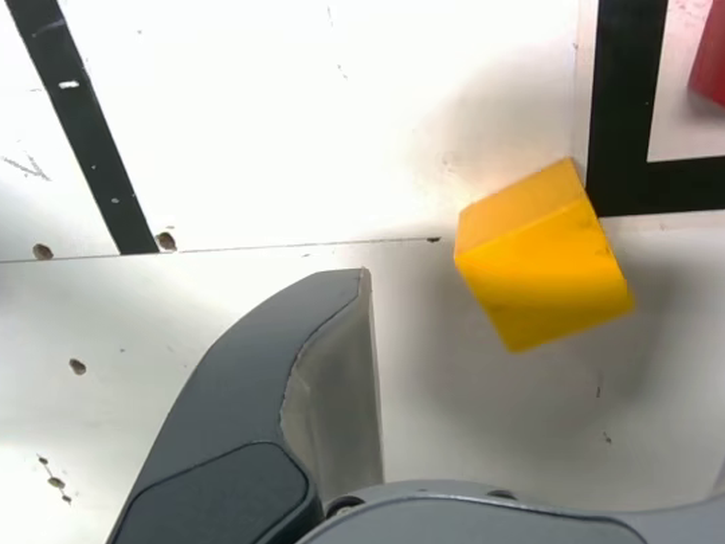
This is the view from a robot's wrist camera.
1. What would you say the width of the yellow cube is? Round it.
approximately 4 cm
2. The yellow cube is how far from the camera? Round it.
approximately 15 cm
